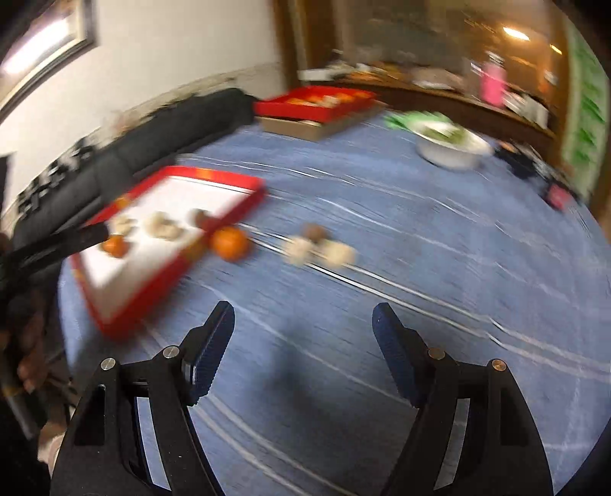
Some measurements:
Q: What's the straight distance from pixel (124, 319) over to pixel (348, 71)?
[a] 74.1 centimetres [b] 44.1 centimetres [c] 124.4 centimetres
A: [c]
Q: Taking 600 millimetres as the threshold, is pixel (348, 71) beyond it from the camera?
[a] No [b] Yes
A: [b]
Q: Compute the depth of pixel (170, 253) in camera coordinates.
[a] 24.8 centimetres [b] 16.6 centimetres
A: [a]
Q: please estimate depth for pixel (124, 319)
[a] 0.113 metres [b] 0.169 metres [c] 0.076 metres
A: [b]
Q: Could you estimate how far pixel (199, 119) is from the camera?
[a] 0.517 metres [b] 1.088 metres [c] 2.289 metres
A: [b]
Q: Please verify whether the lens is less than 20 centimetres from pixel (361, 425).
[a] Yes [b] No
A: [a]
